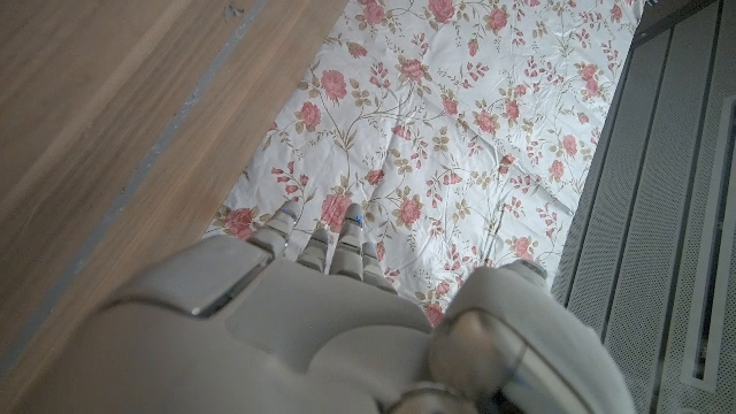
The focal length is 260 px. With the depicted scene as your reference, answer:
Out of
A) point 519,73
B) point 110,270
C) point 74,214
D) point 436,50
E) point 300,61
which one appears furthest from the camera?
point 519,73

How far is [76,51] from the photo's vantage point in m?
0.150

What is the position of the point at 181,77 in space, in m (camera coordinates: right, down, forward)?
(-0.176, -0.117, 0.234)

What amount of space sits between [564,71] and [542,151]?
0.828 feet

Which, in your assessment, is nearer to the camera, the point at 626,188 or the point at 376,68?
the point at 376,68

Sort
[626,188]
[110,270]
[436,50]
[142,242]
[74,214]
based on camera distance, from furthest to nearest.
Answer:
1. [626,188]
2. [436,50]
3. [142,242]
4. [110,270]
5. [74,214]

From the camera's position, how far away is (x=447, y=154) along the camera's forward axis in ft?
2.214

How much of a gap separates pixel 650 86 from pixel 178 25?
2256mm

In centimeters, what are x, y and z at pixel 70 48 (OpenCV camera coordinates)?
(-17.3, -8.8, 14.7)

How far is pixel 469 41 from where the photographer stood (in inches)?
27.83

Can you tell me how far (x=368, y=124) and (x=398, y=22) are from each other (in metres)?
0.264

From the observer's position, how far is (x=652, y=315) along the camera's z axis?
103.4cm

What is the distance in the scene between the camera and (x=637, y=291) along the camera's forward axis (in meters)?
1.110

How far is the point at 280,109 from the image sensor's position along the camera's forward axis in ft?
1.735

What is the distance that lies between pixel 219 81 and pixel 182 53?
0.231 ft

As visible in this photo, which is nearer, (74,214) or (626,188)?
(74,214)

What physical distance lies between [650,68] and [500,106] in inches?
64.06

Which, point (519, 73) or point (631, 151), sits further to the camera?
point (631, 151)

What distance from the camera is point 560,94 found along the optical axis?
0.784 m

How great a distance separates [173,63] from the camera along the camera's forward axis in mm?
218

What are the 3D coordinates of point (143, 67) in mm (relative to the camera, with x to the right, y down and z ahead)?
(-175, -105, 194)

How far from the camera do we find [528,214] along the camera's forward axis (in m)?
0.741

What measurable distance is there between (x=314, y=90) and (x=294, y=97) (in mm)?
47
